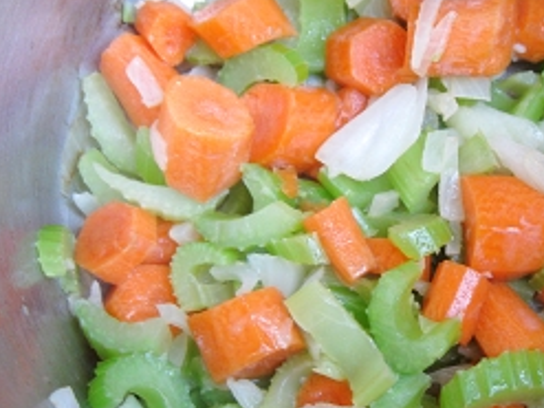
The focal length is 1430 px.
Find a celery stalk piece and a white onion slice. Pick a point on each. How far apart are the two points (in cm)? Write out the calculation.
Celery stalk piece: at (342, 340), depth ≈ 30.8 cm
White onion slice: at (377, 133), depth ≈ 33.4 cm
Gap across the image ≈ 4.6 cm
Depth gap = 33.4 - 30.8 = 2.6 cm
Distance = √(gap across the image² + depth gap²) = √(4.6² + 2.6²) = 5.3 cm
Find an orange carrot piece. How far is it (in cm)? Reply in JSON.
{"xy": [203, 135], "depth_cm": 32.1}
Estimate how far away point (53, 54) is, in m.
0.334
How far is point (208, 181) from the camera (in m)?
0.327
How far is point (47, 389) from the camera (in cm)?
30.2
